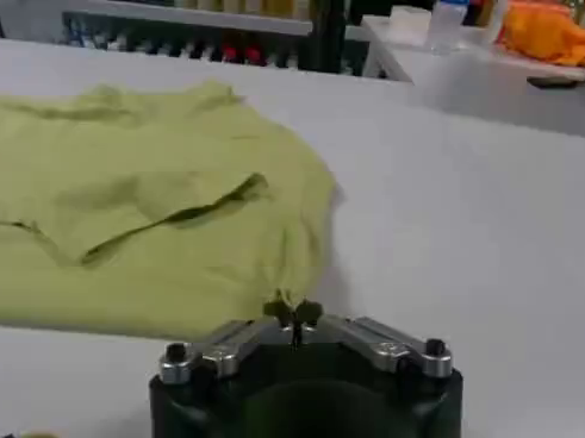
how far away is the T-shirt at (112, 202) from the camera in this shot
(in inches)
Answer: 11.4 inches
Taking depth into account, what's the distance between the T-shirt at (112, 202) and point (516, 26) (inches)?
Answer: 36.8 inches
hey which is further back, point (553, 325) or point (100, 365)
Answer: point (553, 325)
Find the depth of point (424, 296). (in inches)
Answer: 10.3 inches
